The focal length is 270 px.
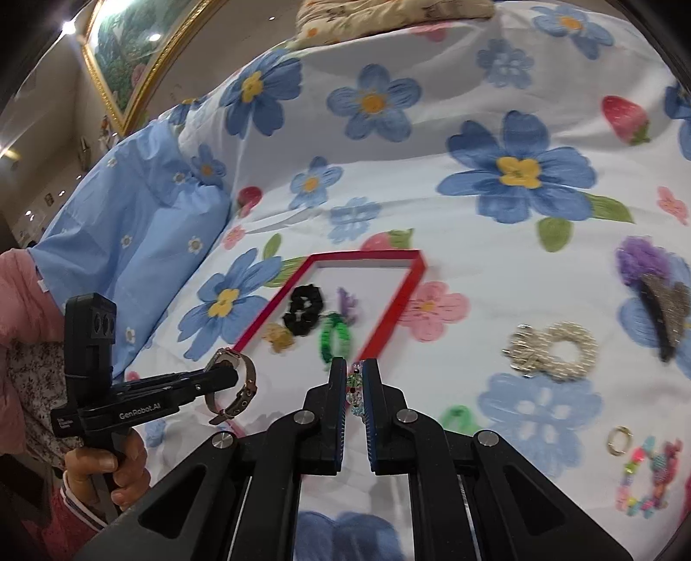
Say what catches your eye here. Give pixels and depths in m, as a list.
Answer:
- floral sheet (475, 267): 0.286 m

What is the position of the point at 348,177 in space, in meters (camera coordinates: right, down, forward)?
(-0.005, -0.247, 0.513)

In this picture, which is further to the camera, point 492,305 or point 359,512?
point 492,305

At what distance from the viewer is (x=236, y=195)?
2.312 feet

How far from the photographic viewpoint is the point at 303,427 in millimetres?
74

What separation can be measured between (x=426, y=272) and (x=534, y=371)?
0.18 meters

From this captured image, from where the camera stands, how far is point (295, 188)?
0.59 metres

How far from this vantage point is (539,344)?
0.19 metres

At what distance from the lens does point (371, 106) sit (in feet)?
1.36

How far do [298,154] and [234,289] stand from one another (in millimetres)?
337

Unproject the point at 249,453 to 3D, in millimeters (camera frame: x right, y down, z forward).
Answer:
(-30, 46, 64)

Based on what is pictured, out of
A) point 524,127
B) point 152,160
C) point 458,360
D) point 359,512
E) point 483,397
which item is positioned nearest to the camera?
point 359,512

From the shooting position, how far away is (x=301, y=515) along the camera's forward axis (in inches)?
5.86

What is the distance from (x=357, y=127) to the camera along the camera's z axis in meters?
0.45

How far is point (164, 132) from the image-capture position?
0.65 metres

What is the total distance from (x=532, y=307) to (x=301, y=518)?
0.913 ft

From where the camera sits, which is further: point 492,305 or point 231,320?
point 231,320

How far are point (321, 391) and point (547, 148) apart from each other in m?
0.52
